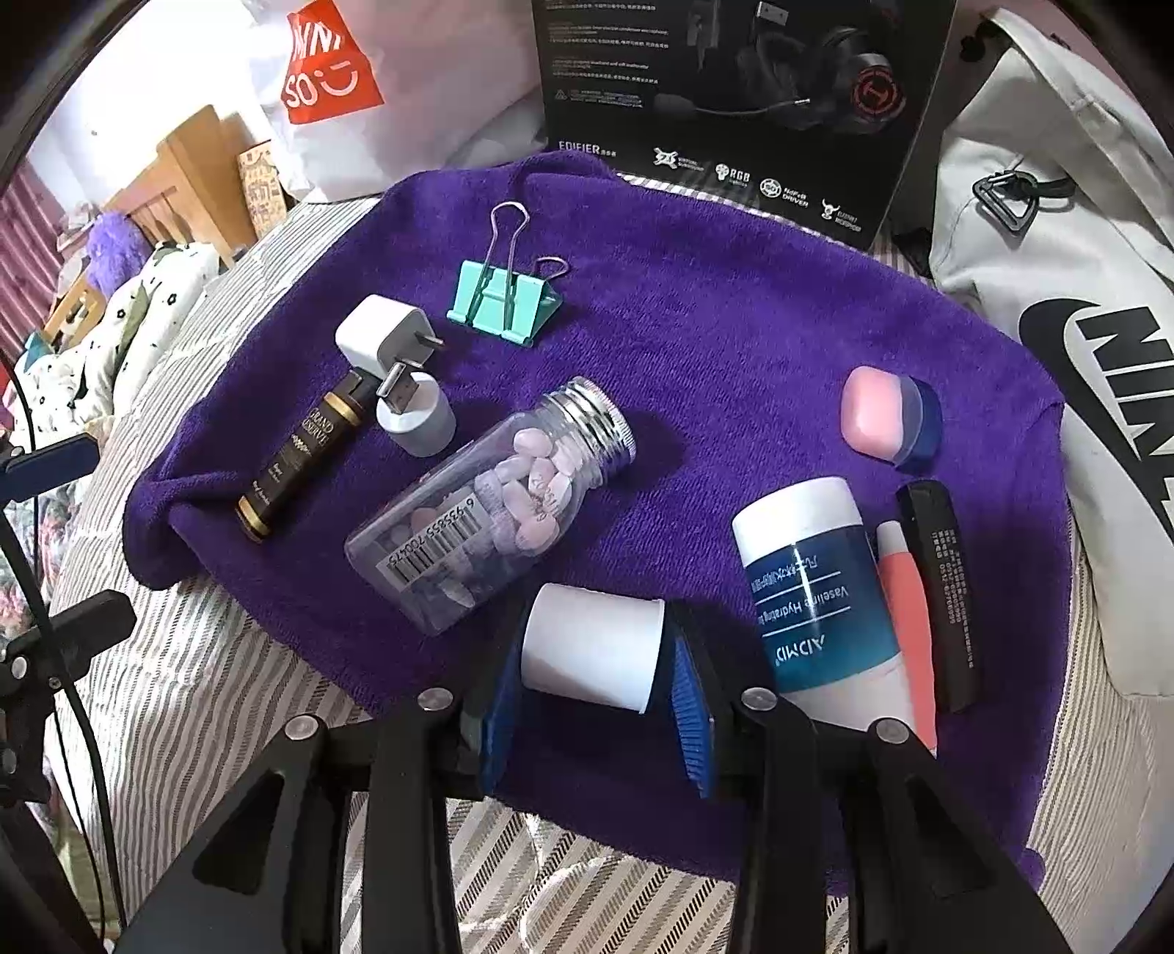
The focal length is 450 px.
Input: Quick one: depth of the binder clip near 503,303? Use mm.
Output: ~162 millimetres
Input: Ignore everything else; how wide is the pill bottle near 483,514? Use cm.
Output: ~4 centimetres
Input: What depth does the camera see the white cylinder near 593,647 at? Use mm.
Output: ~99 millimetres
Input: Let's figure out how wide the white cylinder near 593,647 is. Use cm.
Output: ~3 centimetres
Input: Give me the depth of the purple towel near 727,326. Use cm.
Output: ~17 centimetres
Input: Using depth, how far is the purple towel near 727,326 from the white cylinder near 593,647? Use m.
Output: ~0.13 metres
